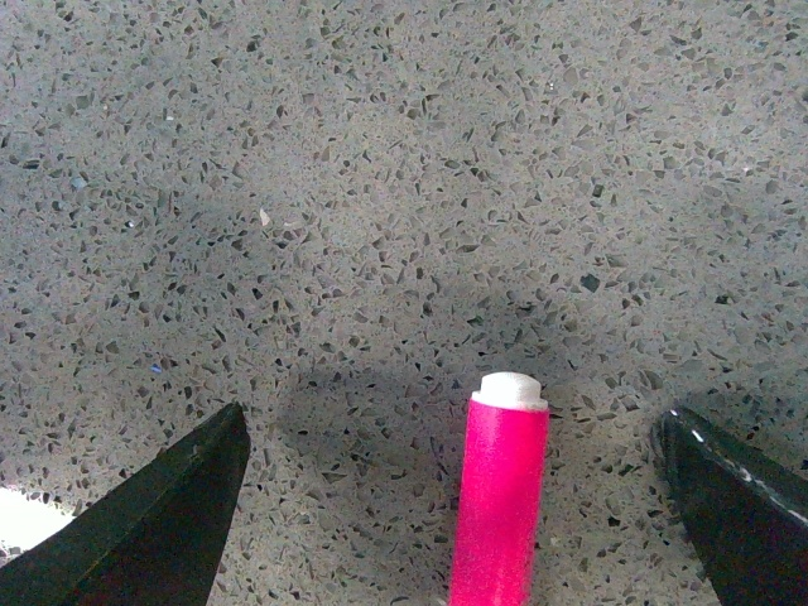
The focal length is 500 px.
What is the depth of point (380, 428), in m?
0.11
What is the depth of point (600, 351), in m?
0.11
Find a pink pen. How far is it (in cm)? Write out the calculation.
Location: (509, 413)
Edges: (461, 487), (539, 495)
Size in the image = sqrt((539 - 461)^2 + (495 - 487)^2) = 78 px
Physical size: about 1.5 cm
Distance = focal length * physical size / size in the image = 500 * 1.5 / 78 = 9.6 cm
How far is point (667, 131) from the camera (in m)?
0.11
